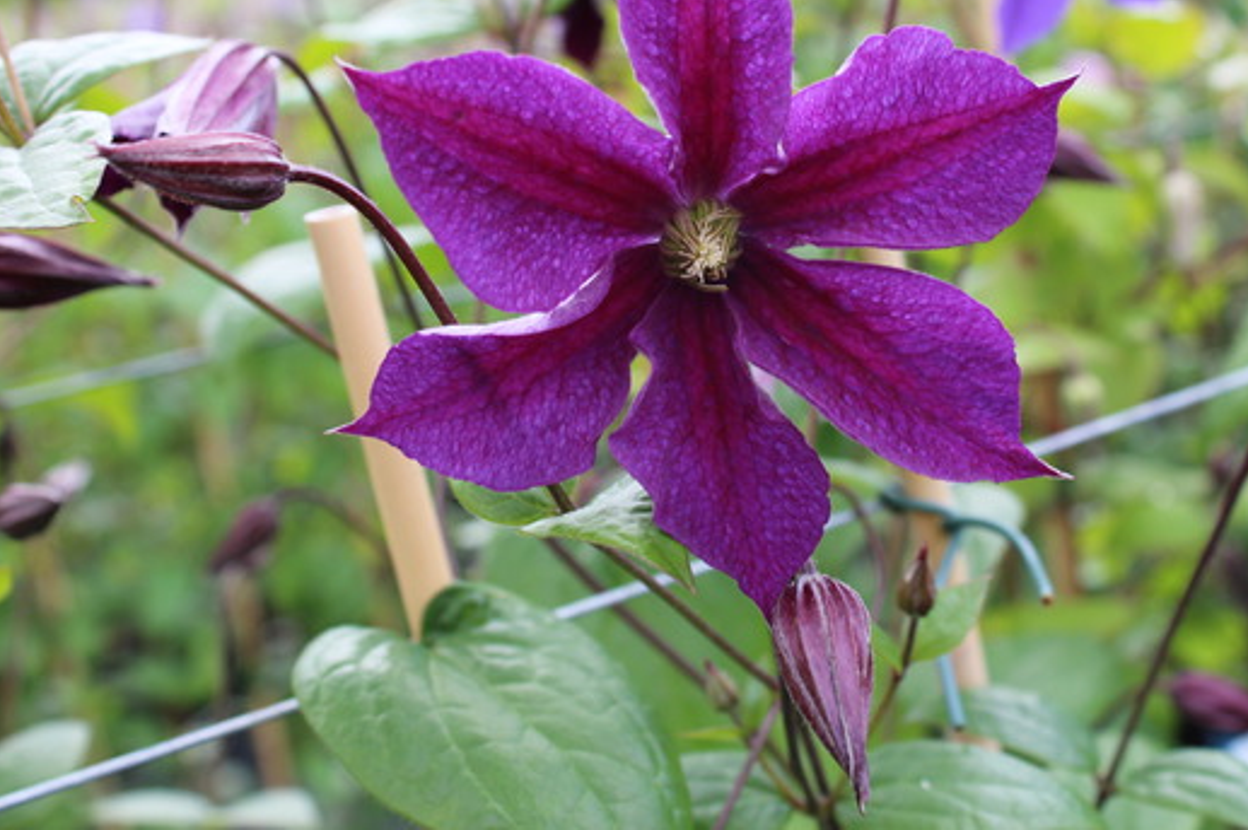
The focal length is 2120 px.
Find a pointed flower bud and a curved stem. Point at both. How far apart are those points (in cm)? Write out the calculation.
Pointed flower bud: at (829, 667), depth ≈ 37.4 cm
Curved stem: at (1200, 570), depth ≈ 47.6 cm
Gap in the image plane ≈ 9.1 cm
Depth gap = 47.6 − 37.4 = 10.2 cm
Distance = √(gap in the image plane² + depth gap²) = √(9.1² + 10.2²) = 13.7 cm
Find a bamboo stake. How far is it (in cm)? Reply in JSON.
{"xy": [358, 377], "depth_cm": 45.7}
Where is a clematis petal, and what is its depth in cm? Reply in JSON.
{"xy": [517, 170], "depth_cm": 36.6}
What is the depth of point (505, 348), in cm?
36.3
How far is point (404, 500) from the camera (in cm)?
46.9
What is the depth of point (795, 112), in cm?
37.3
